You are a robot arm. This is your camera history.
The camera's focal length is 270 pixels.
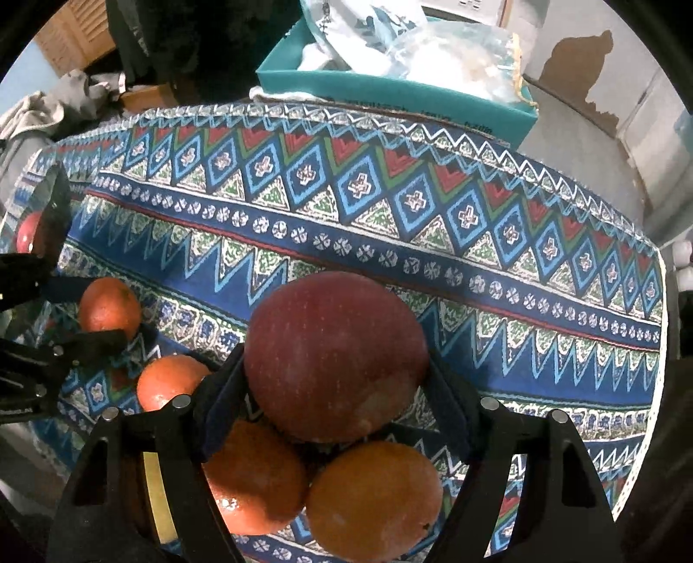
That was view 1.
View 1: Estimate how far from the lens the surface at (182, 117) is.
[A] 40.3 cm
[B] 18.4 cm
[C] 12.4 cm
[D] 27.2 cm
B
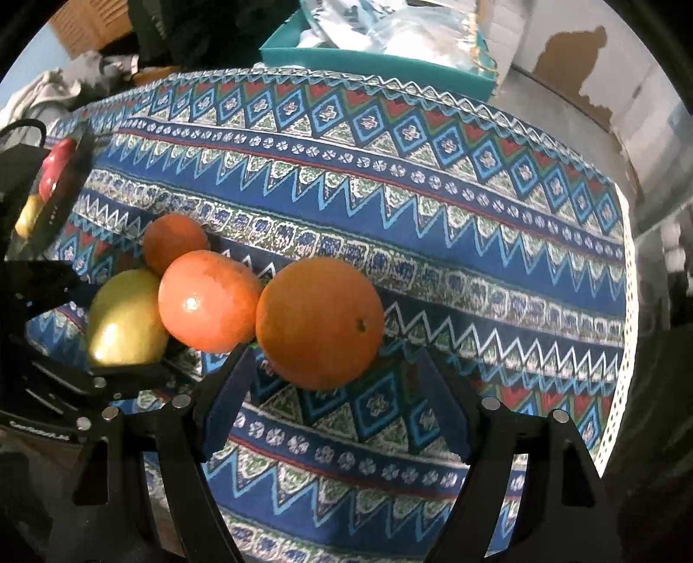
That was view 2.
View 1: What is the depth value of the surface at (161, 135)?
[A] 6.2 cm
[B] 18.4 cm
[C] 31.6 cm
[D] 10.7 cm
B
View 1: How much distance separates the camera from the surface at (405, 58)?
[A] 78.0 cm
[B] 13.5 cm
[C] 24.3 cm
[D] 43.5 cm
C
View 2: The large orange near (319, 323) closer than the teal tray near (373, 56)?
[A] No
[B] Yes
B
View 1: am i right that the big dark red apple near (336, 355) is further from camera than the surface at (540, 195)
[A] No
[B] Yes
A
